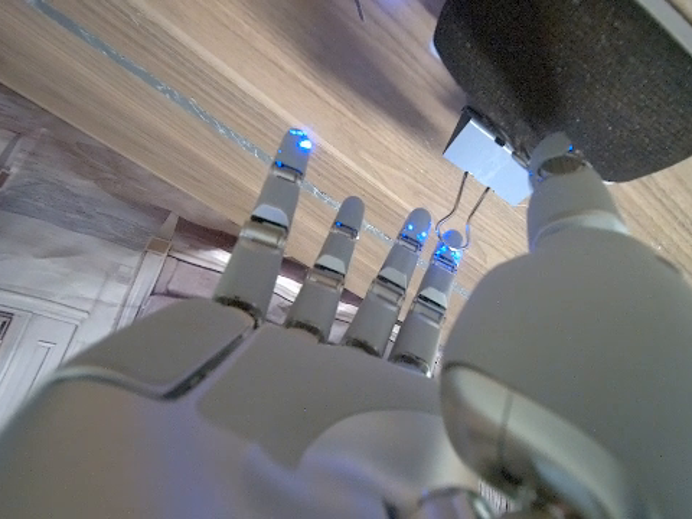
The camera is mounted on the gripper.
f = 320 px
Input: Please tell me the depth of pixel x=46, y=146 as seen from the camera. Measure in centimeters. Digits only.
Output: 47.4
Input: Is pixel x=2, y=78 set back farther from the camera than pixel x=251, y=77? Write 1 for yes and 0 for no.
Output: 1
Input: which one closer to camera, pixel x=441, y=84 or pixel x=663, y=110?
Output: pixel x=663, y=110
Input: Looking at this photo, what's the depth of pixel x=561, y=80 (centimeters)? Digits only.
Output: 11.2
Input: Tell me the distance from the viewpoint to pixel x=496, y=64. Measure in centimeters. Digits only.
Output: 12.0
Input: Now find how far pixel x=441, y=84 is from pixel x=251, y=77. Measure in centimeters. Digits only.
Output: 14.0
